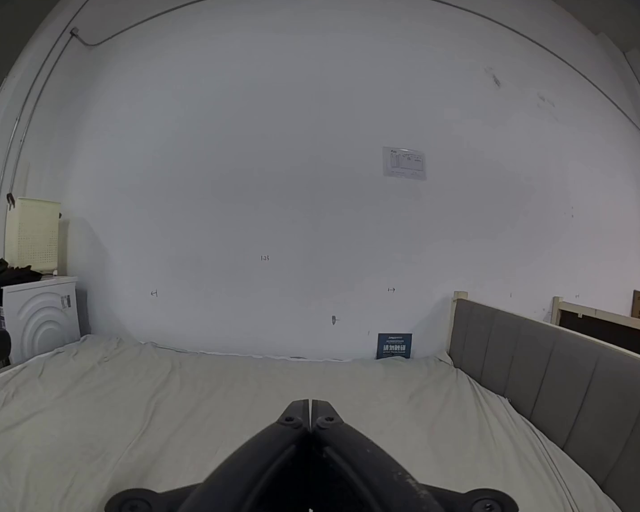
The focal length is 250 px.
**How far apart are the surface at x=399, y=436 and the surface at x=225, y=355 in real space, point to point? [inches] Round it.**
roughly 33 in

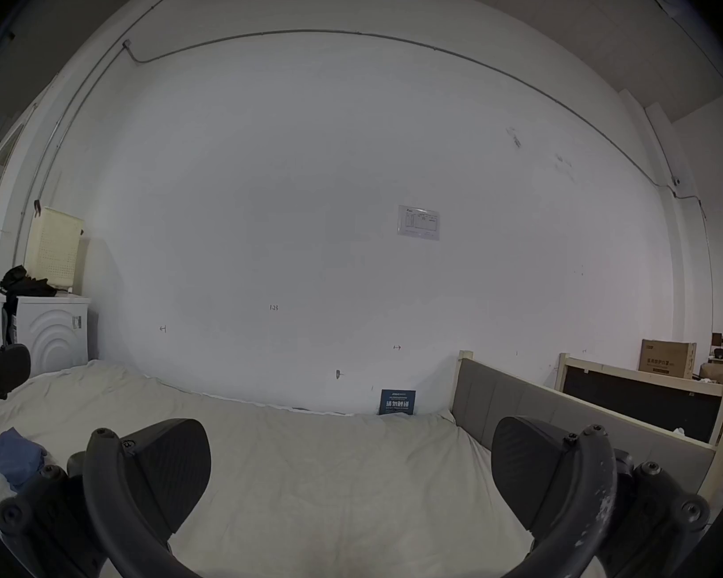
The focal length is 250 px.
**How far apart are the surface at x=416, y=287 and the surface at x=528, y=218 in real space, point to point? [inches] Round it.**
roughly 36 in

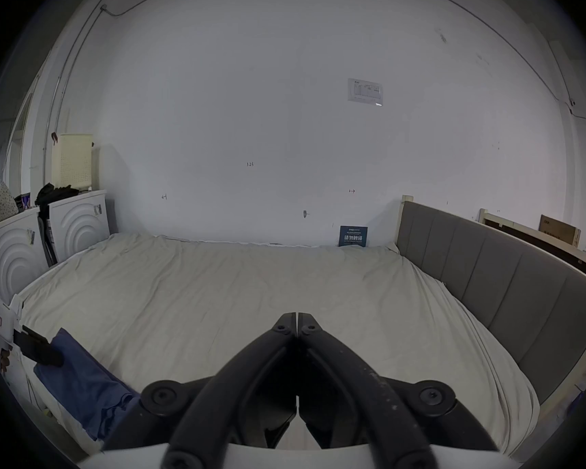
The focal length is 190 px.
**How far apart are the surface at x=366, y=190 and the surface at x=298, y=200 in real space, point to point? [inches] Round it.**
roughly 17 in

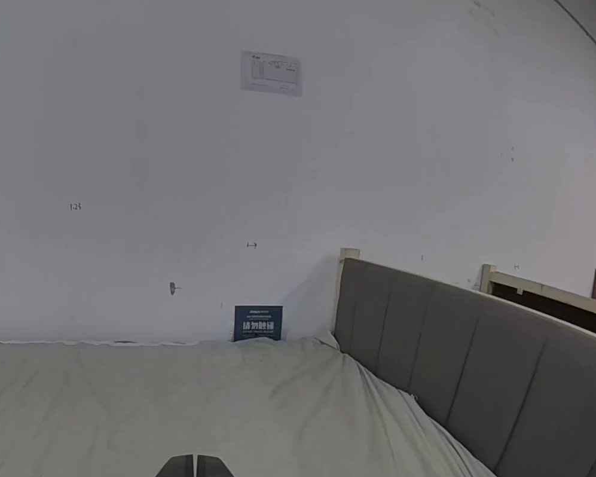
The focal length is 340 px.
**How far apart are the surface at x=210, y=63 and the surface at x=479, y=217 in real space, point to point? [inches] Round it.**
roughly 52 in

